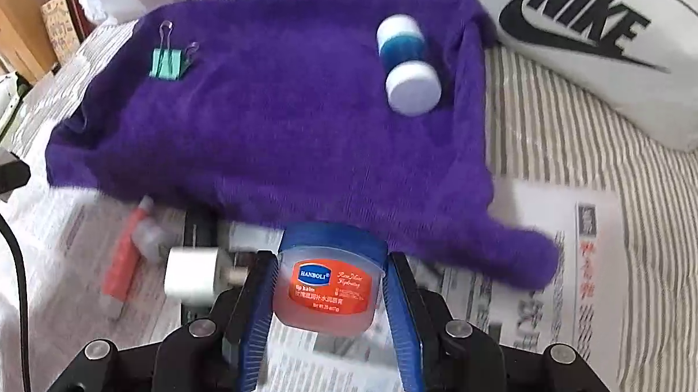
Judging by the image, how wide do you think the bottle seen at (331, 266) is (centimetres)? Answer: 3
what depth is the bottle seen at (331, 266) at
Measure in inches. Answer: 4
